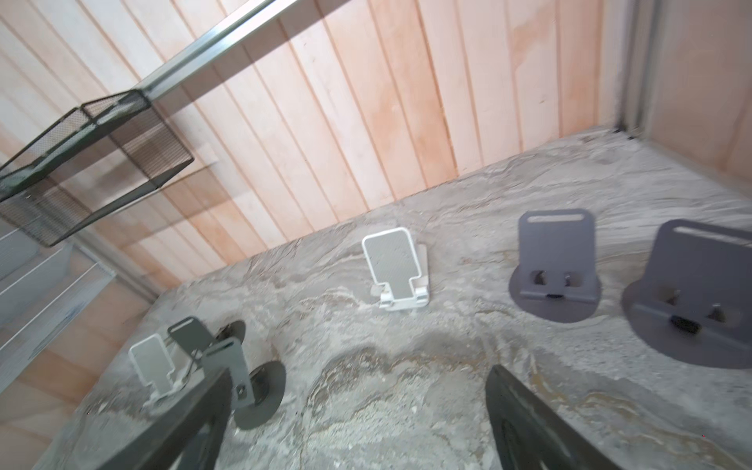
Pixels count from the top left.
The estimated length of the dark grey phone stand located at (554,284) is 4 in.
